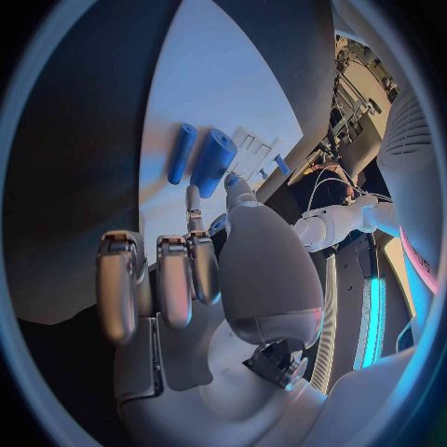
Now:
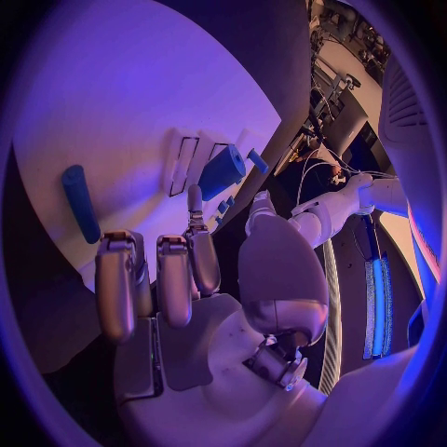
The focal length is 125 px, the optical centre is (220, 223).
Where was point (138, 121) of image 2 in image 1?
[227, 115]
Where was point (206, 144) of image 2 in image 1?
[256, 143]
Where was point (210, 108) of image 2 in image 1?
[262, 120]
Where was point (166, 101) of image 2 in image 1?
[243, 109]
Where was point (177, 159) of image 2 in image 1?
[239, 147]
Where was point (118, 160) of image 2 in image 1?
[207, 134]
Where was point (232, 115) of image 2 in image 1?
[272, 126]
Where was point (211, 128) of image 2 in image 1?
[258, 133]
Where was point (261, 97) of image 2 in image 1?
[292, 116]
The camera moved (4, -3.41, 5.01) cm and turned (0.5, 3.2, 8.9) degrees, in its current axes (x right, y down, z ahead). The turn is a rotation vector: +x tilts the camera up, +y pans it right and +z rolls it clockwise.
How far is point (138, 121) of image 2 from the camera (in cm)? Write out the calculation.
Match in image 1: (227, 115)
Lens distortion: too large to triangulate
Depth ≈ 6.0 cm
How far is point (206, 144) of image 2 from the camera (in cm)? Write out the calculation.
Match in image 1: (256, 143)
Lens distortion: too large to triangulate
Depth ≈ 10.6 cm
